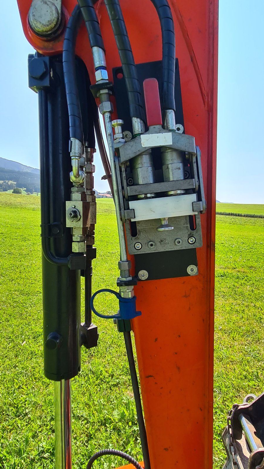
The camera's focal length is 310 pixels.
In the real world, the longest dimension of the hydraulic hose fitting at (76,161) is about 85 mm.
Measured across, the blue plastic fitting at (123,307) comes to 41 mm.
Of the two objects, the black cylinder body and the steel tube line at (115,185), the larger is the black cylinder body.
